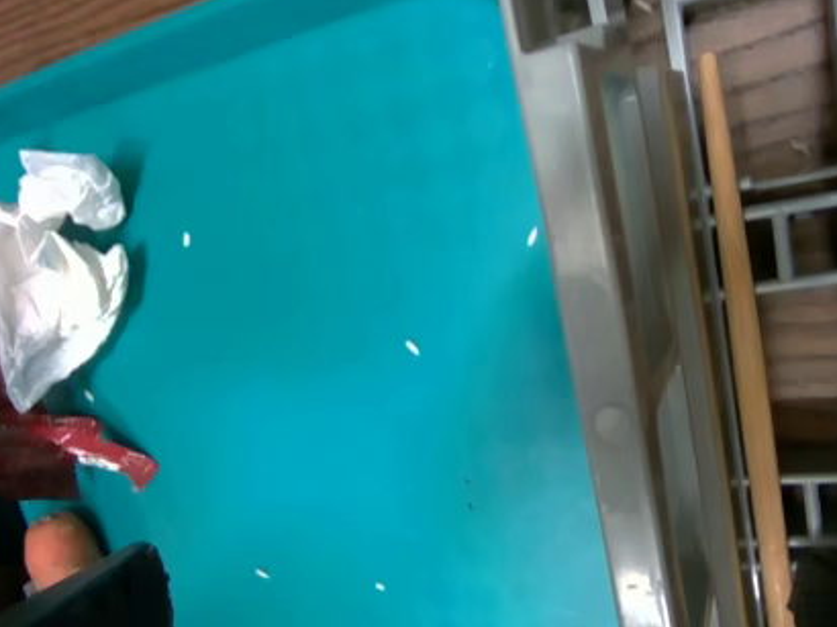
Where would you grab the white tissue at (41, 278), its right or left side, to pull it out toward the nearest side edge of the image?
Left

Taking leftward in the camera view as positive, is the sideways position of the white tissue minus that of the gripper positive or negative?
Positive

